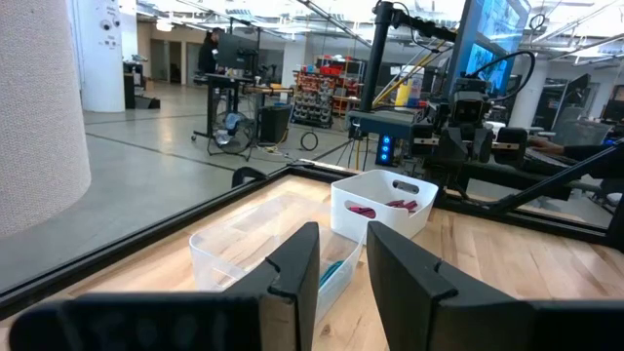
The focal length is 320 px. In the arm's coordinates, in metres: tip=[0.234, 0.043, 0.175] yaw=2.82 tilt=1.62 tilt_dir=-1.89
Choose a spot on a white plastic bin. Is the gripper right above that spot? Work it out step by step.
White plastic bin: at (232, 245)
Spot straight below the gripper: below the image
Error right in the image ≈ -0.098 m
Error up in the image ≈ 0.262 m
Image right, in the arm's axes = (cos(yaw), sin(yaw)) = (cos(2.82), sin(2.82)) = (-0.949, 0.316)
Image up, in the arm's axes = (-sin(yaw), cos(yaw)) = (-0.316, -0.949)
Move = error right × image right + error up × image up = -0.098 × (-0.949, 0.316) + 0.262 × (-0.316, -0.949) = (0.010, -0.280) m
New position = tip + move = (0.234, 0.043) + (0.010, -0.280) = (0.244, -0.237) m
Length of the move = √(0.010² + (-0.280)²) = 0.280 m
Lined up (within 0.02 m)? 0.280 ≥ 0.02, so no
